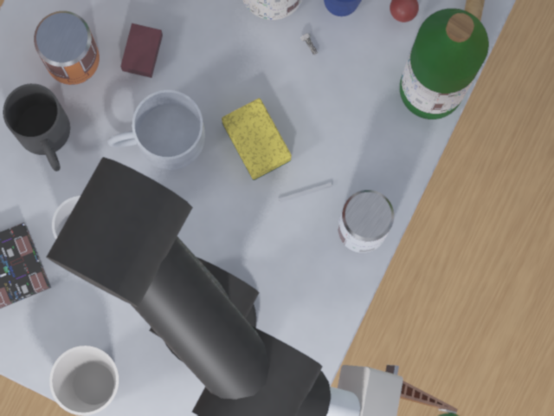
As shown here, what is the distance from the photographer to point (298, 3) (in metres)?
2.066

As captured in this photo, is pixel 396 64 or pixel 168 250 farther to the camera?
pixel 396 64

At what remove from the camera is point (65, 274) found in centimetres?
203.7

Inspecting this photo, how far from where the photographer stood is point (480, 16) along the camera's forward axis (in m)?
2.076

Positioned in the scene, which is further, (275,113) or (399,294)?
(399,294)

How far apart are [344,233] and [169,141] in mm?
279

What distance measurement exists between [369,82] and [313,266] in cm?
26.1

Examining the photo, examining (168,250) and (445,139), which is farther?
(445,139)

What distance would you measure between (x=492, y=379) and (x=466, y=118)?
0.482m

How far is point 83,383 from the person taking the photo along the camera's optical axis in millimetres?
2011

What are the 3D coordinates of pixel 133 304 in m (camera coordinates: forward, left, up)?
(1.400, 0.131, -0.088)

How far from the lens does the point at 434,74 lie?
184.5cm

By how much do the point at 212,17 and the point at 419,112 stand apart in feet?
1.017

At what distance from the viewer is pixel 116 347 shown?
2.023m

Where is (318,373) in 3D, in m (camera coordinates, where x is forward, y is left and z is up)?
(1.574, -0.043, -0.169)

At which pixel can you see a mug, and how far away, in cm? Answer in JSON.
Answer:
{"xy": [36, 119], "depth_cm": 206.4}

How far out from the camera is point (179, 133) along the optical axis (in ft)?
6.769

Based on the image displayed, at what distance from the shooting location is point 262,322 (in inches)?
79.89

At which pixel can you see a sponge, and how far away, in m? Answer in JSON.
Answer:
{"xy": [256, 139], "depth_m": 2.033}
